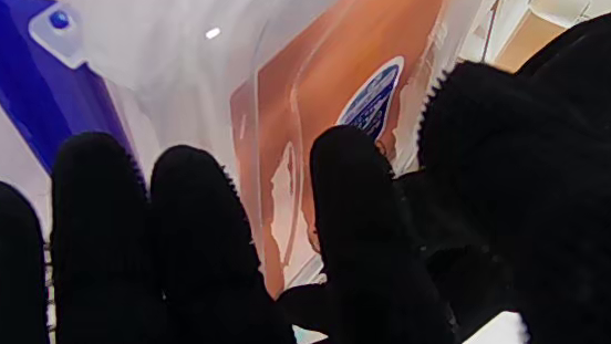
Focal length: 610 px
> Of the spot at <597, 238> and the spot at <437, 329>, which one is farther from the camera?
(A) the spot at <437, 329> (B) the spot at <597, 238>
(A) the spot at <437, 329>
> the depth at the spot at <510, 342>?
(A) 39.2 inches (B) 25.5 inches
(B) 25.5 inches
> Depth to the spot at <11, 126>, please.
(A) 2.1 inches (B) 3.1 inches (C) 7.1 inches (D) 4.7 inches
(C) 7.1 inches
